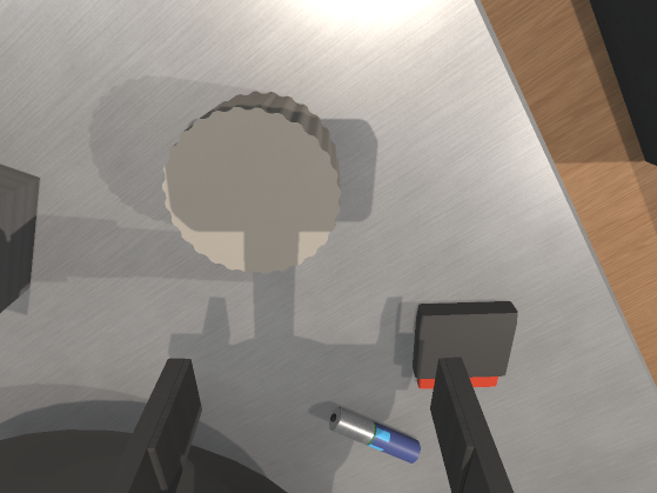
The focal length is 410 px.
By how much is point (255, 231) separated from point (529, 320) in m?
0.117

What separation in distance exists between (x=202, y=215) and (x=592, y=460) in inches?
8.82

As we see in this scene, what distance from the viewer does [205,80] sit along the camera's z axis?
12.1 centimetres

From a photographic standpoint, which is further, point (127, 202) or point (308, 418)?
point (308, 418)

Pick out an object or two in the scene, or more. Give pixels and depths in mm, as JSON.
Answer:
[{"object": "battery", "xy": [374, 434], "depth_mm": 182}, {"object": "cap", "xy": [254, 184], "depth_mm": 107}, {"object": "plug", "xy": [466, 339], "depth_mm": 158}]

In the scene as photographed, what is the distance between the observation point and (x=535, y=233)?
145mm

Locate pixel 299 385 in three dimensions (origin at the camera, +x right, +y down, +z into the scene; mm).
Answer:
(-13, 61, 180)

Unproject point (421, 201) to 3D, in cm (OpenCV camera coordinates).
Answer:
(3.2, -1.5, 13.9)

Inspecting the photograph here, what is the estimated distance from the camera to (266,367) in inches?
6.88

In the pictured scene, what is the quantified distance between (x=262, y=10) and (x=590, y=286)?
15.0 cm

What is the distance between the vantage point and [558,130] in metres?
0.759

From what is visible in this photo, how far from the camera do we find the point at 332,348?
0.170 metres

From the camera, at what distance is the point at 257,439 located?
0.644 ft

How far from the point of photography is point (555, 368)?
17.5 centimetres

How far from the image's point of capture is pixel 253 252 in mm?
116

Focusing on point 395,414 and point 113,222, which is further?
point 395,414

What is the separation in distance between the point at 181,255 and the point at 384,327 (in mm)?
83
